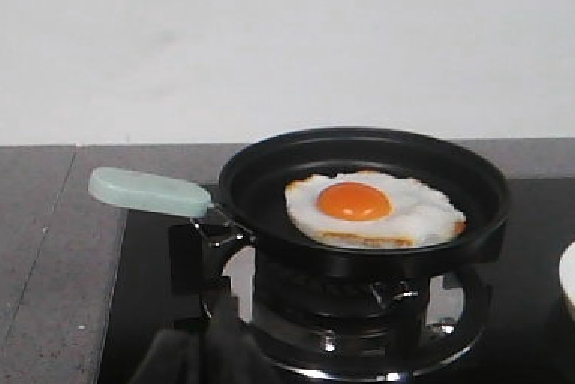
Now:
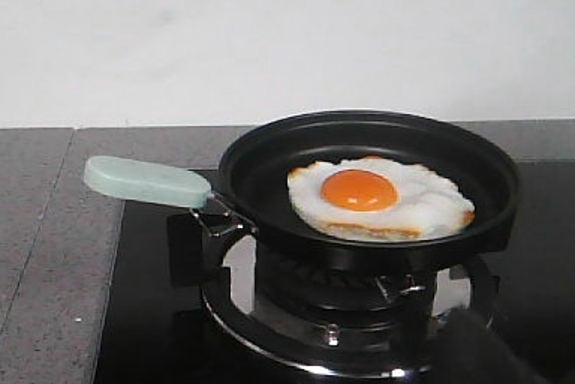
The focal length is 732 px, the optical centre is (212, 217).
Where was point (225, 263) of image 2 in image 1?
[224, 272]
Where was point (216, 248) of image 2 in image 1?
[216, 257]
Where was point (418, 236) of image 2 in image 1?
[411, 244]
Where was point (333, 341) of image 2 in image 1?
[330, 346]
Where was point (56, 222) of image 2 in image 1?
[59, 234]
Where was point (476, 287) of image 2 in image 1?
[469, 296]
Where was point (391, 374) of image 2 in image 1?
[386, 378]
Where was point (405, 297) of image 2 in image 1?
[398, 303]
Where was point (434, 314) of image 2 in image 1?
[428, 322]
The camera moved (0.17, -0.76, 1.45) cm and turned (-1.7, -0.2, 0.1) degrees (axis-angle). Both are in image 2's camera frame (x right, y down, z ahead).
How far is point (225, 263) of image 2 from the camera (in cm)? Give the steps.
In image 1: (224, 272)
Lens distortion: small
Corrected for the turn = (224, 272) rotated by (1.7, 0.2, -0.1) degrees = (227, 250)
Parallax in y = 250 - 263 = -13 px
Pixels from centre = 250 - 217 = 33 px
Depth = (focal length * move down - pixels from centre * move ahead) / parallax = (732 * (-0.76) - 33 * 1.45) / (-13) = (-556.32 - 47.85) / (-13) = -604.17 / (-13) = 46.5 cm
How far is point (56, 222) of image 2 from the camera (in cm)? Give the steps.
In image 1: (59, 234)
Lens distortion: small
Corrected for the turn = (59, 234) rotated by (1.7, 0.2, -0.1) degrees = (62, 213)
Parallax in y = 213 - 222 = -9 px, too small to triangulate
Estimated depth: about 55.2 cm
